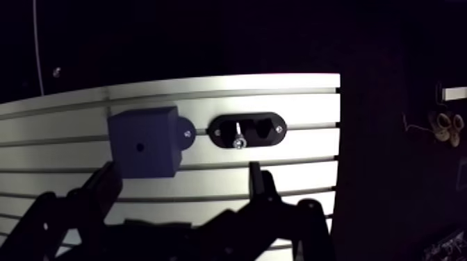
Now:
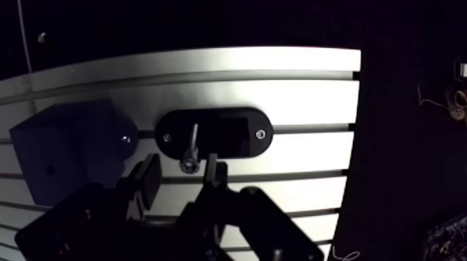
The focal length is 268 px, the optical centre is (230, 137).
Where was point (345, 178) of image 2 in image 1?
[336, 162]
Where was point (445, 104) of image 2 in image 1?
[429, 128]
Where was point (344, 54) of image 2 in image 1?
[328, 76]
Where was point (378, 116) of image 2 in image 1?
[367, 145]
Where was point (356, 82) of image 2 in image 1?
[338, 95]
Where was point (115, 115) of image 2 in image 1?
[178, 118]
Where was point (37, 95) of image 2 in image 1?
[113, 102]
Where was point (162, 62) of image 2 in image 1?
[214, 82]
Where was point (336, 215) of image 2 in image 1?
[333, 193]
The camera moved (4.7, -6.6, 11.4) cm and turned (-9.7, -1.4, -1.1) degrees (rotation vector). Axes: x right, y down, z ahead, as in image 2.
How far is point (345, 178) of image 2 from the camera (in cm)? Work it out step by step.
Match in image 1: (336, 162)
Lens distortion: too large to triangulate
Depth by eye ≈ 25.9 cm
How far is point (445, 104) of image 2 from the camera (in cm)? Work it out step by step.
Match in image 1: (429, 128)
Lens distortion: too large to triangulate
Depth by eye ≈ 121.2 cm
